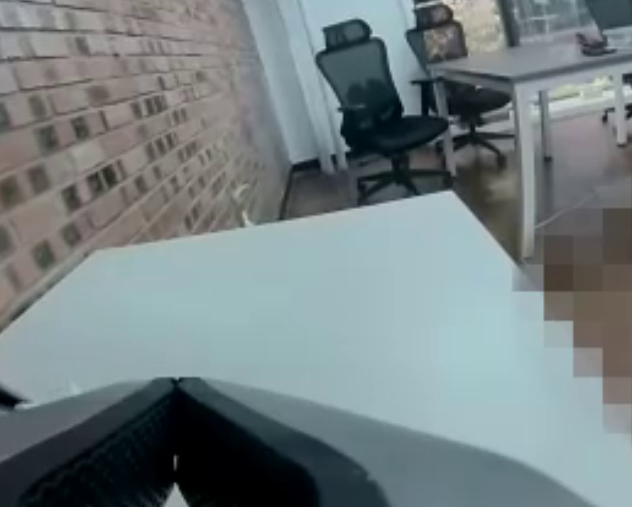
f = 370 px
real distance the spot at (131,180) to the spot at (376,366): 2 ft
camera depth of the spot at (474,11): 10 ft
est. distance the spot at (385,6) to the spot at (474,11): 3 ft
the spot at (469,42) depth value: 10 ft
